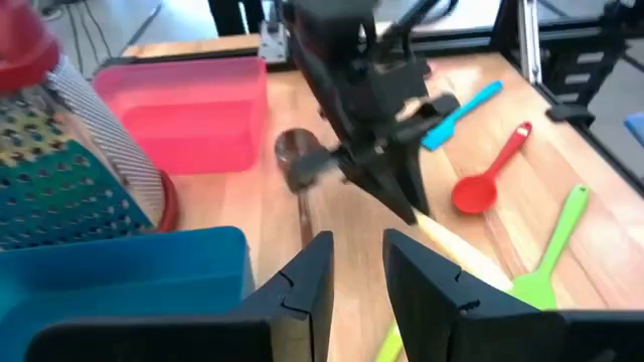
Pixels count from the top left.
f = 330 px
Need the left-right offset of the dark spoon near (291, 146) wrt the fingertips. [mm] Format: JSON Positive means right. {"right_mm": -53}
In the direction the gripper is pointing, how far off is the dark spoon near (291, 146) (mm)? Format: JSON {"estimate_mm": 306}
